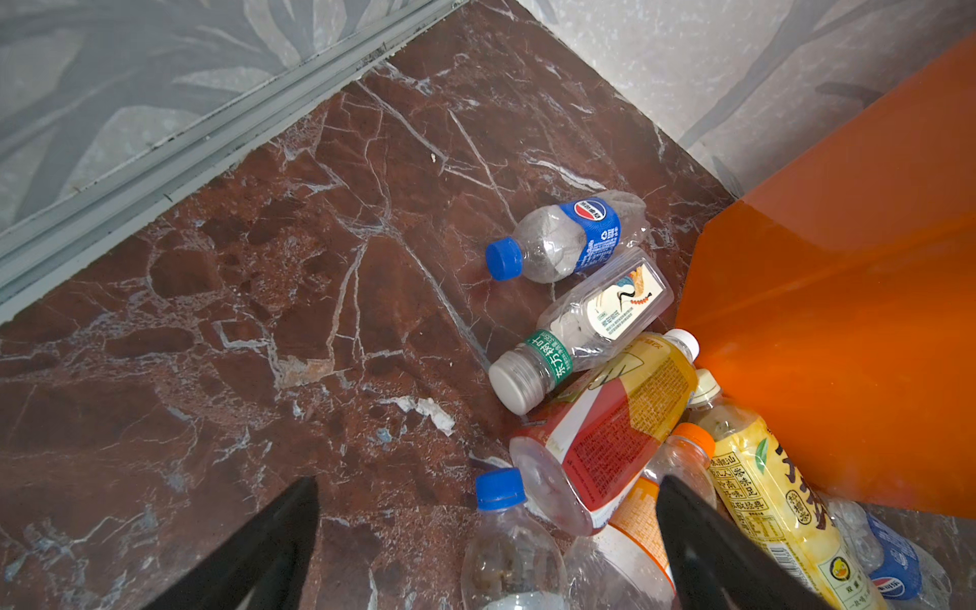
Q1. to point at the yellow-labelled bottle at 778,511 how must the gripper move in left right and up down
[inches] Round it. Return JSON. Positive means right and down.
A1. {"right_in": 9, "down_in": 6}

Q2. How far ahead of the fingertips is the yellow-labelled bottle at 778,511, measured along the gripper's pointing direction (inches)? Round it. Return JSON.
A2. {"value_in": 4}

